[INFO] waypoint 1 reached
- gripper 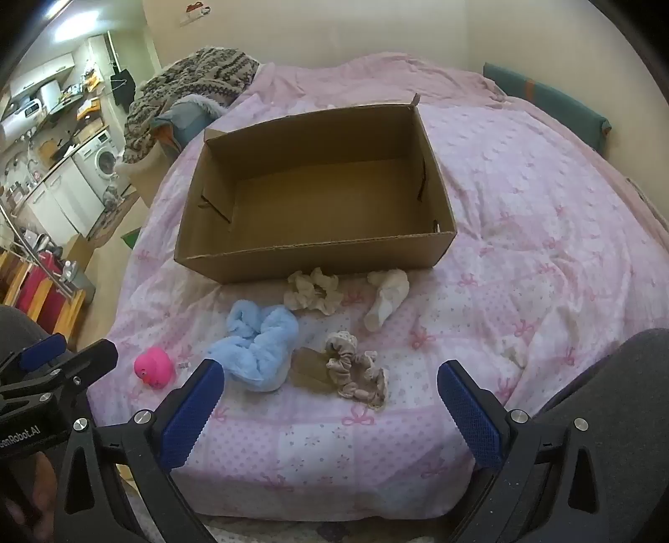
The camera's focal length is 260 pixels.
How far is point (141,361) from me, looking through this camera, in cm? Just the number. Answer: 21.8
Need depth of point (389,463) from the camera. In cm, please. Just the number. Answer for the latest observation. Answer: 16.2
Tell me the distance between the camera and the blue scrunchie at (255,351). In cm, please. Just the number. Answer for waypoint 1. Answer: 20.8
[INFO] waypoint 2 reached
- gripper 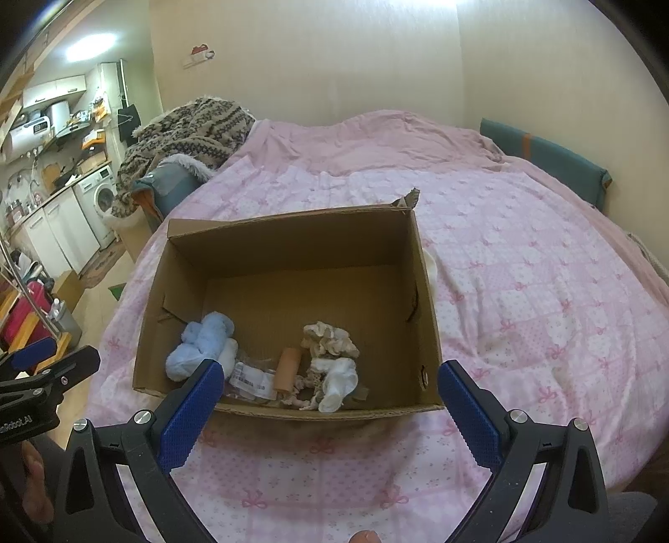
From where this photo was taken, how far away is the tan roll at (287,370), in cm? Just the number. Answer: 27.4
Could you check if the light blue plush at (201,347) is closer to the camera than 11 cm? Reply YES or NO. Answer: NO
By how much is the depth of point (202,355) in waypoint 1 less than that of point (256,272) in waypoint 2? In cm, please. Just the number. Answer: 8.4
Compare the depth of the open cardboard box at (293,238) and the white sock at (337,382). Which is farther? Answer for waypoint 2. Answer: open cardboard box
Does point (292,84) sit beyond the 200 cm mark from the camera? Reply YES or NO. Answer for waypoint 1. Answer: NO
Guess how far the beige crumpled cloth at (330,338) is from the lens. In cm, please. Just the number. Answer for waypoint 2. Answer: 26.2
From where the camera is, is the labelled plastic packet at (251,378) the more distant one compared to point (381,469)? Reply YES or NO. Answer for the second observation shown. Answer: YES
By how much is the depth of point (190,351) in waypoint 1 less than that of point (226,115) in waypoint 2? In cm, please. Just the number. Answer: 54.8
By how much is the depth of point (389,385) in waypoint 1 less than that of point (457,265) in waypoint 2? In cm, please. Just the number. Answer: 18.8
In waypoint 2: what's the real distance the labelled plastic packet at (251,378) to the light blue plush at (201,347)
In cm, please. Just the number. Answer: 6.8
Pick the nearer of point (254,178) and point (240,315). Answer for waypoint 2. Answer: point (240,315)
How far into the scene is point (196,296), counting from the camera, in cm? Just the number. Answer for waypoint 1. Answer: 31.0
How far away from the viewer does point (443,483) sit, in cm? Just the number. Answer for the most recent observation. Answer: 16.5
